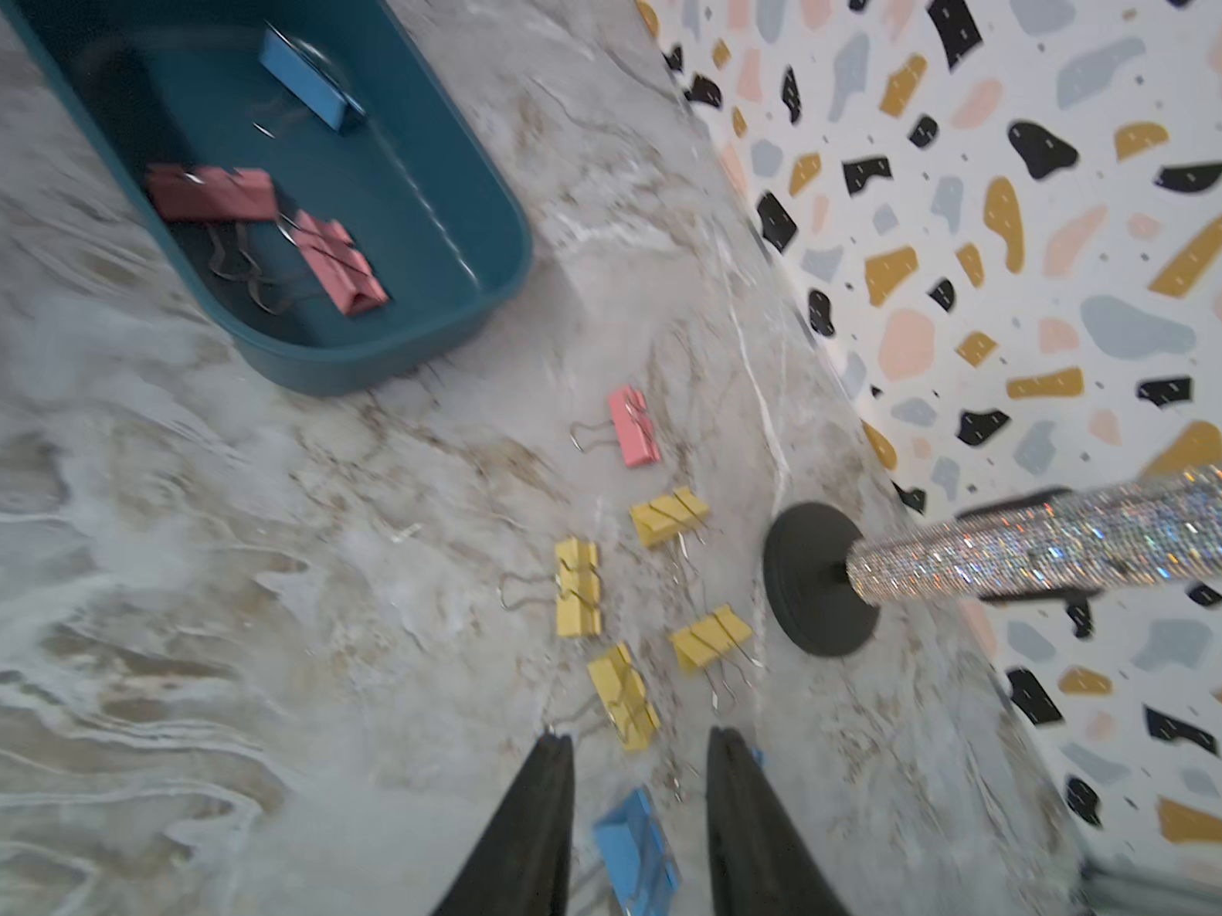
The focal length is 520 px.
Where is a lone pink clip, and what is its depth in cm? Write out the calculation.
Pixel: (633, 424)
Opposite edges: (622, 387), (645, 465)
Apparent size = sqrt((645 - 622)^2 + (465 - 387)^2) = 81 px
Actual size ≈ 5.3 cm
Depth = focal length * actual size / apparent size = 520 * 5.3 / 81 = 34.0 cm
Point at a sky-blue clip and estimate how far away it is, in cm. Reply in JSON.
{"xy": [633, 849], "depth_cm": 26.6}
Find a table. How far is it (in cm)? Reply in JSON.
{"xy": [151, 641], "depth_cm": 22.1}
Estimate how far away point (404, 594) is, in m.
0.272
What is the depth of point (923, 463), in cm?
50.6
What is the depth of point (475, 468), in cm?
31.1
